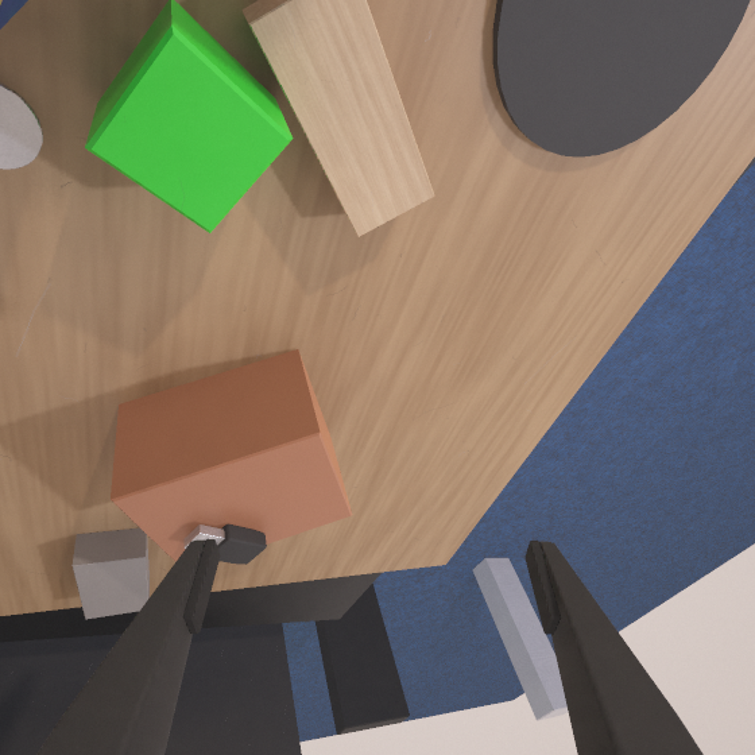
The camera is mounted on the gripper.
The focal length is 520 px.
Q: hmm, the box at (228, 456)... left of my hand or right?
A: left
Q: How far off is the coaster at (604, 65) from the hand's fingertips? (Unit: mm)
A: 178 millimeters
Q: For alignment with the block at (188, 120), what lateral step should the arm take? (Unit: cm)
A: left: 4.6 centimeters
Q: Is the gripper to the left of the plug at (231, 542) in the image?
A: no
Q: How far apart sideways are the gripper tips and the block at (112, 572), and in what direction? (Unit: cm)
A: left: 14.3 centimeters
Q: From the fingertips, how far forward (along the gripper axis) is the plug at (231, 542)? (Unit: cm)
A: 5.9 centimeters
